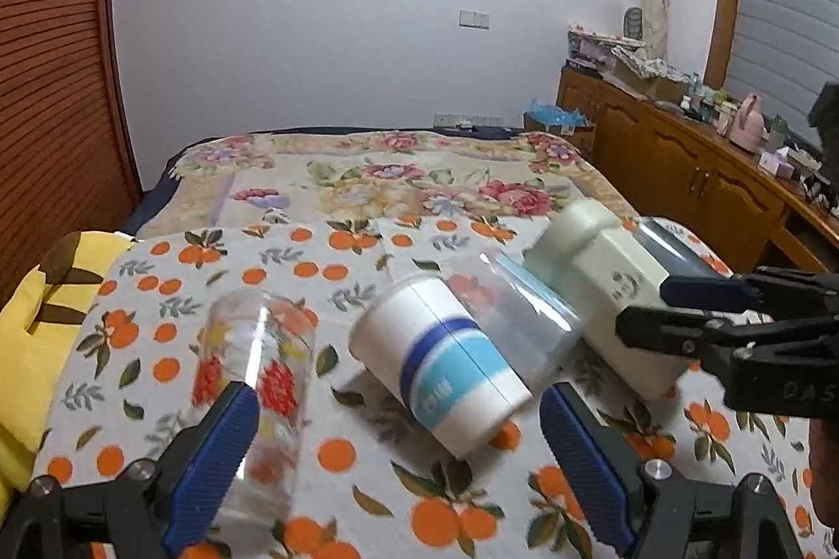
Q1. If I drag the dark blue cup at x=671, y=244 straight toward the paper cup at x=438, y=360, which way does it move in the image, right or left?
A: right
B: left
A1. B: left

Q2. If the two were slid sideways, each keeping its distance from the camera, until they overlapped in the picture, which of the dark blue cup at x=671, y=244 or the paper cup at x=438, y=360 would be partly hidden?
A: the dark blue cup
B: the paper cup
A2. A: the dark blue cup

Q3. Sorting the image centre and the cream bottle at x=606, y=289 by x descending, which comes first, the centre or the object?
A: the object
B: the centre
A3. A: the object

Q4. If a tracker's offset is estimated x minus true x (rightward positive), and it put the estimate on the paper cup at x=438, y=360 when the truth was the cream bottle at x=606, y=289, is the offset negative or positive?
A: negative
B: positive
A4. A: negative

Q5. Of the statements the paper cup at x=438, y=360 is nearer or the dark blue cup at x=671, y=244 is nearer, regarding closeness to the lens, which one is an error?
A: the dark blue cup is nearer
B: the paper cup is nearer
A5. A: the dark blue cup is nearer

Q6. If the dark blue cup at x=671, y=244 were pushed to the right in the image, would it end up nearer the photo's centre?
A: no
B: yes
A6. A: no

